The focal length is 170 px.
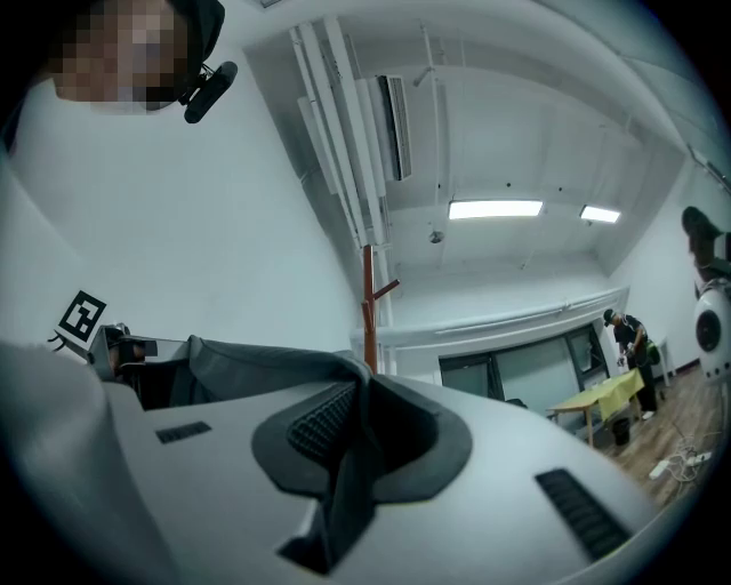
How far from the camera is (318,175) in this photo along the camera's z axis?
150.2 cm

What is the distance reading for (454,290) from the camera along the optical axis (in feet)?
7.793

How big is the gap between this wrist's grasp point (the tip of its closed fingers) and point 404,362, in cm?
228.6

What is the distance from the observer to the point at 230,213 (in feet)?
1.868

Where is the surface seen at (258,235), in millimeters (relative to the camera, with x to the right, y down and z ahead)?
(-517, -276, 744)

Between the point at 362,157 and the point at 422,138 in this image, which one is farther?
the point at 422,138

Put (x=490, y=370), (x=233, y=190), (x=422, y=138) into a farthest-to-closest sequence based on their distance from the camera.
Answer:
1. (x=490, y=370)
2. (x=422, y=138)
3. (x=233, y=190)

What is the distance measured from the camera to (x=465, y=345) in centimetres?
211.4

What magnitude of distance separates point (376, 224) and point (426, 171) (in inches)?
34.38

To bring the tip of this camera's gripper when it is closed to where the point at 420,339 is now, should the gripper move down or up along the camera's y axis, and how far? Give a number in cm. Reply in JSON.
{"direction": "down", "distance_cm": 53.2}

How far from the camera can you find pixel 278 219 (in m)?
0.901

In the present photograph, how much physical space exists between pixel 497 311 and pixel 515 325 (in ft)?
1.044

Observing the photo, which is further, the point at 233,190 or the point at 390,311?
the point at 390,311

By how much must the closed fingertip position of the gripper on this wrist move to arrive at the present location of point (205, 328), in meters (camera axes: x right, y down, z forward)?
(-0.520, 0.067, 0.336)

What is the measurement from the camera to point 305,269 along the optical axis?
3.889 feet

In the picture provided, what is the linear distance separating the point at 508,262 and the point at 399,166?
2.562 metres

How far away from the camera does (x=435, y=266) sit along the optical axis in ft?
8.746

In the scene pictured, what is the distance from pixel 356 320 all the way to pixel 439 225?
1.734 meters

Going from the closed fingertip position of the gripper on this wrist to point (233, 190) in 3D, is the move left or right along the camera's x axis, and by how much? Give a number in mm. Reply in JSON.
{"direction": "left", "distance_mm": 562}

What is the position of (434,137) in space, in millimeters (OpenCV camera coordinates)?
(700, -1543, 1302)

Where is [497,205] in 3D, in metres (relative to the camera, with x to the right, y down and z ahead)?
(1.291, -0.848, 1.321)

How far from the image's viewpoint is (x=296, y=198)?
110.6 centimetres

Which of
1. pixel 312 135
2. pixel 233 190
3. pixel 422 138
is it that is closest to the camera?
pixel 233 190

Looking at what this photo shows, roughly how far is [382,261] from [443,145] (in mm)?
1424

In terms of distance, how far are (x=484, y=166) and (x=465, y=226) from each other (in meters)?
0.816

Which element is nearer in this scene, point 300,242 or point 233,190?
point 233,190

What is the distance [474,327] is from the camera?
178.6cm
